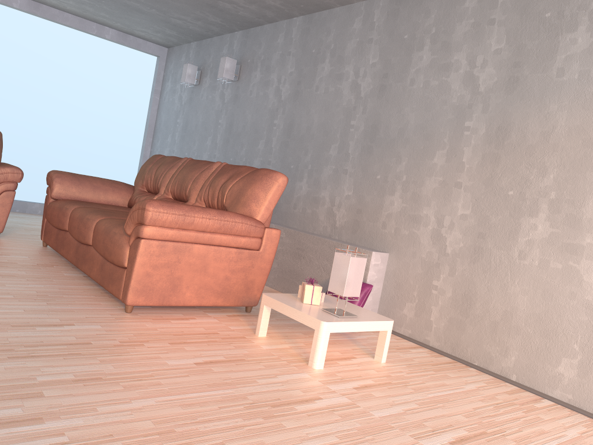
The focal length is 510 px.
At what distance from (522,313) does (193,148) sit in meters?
4.34

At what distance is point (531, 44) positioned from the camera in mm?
3037

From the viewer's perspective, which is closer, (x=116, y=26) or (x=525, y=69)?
(x=525, y=69)

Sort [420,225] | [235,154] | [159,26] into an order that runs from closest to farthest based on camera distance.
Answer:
1. [420,225]
2. [235,154]
3. [159,26]

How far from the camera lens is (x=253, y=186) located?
10.9 feet

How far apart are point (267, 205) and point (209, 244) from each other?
47 centimetres

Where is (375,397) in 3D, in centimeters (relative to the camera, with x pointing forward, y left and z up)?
(230, -35, -78)

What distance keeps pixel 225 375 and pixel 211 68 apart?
180 inches

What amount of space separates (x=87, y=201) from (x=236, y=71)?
7.16 feet

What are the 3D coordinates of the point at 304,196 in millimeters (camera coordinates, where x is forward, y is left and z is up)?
(4467, -73, 224)

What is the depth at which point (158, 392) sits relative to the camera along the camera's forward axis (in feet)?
6.32

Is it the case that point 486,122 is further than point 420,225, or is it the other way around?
point 420,225

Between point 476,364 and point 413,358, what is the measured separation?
15.5 inches

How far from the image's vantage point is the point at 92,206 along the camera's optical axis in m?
3.92

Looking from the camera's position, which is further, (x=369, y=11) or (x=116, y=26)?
(x=116, y=26)

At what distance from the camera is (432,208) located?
344cm

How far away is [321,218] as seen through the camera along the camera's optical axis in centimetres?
427

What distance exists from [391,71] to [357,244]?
1.33 meters

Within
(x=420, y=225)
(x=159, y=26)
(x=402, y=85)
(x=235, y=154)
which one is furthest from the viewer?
(x=159, y=26)

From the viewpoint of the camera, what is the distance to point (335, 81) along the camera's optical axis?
4.33 meters

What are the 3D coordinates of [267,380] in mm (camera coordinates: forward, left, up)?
(2249, 126, -694)

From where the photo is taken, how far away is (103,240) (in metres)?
3.13

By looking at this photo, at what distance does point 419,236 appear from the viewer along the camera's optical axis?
3500 mm
